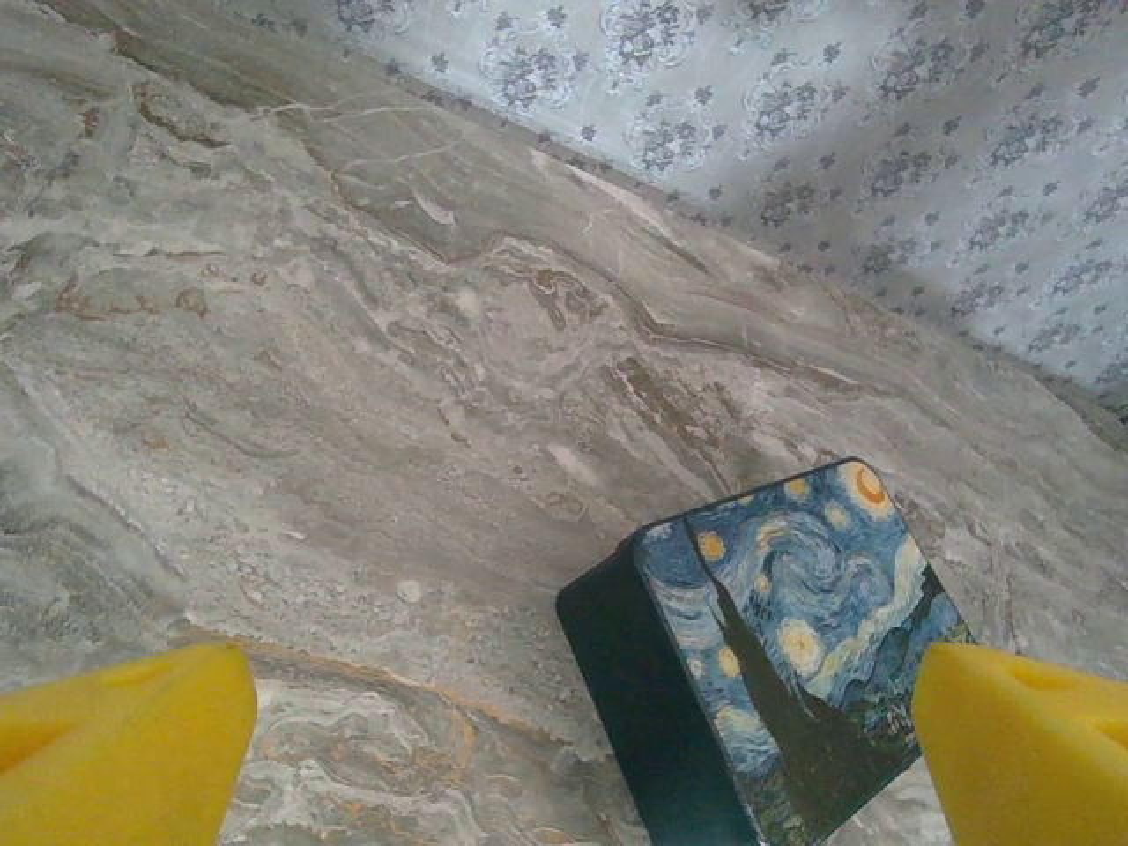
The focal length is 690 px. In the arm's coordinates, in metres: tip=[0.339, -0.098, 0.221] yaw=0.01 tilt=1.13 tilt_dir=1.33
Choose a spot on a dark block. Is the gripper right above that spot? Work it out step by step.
Dark block: at (749, 635)
Spot straight below the gripper: (313, 823)
Gap right in the picture ≈ 0.143 m
Gap up in the picture ≈ 0.067 m
Picture right, in the arm's axes = (cos(yaw), sin(yaw)) = (cos(0.01), sin(0.01)) = (1.000, 0.010)
Picture up, in the arm's axes = (-sin(yaw), cos(yaw)) = (-0.010, 1.000)
Move = gap right × picture right + gap up × picture up = 0.143 × (1.000, 0.010) + 0.067 × (-0.010, 1.000) = (0.142, 0.068) m
Goal = tip + move = (0.339, -0.098) + (0.142, 0.068) = (0.481, -0.030) m
Distance to move = √(0.142² + 0.068²) = 0.157 m
Lined up (within 0.02 m)? 0.157 ≥ 0.02, so no
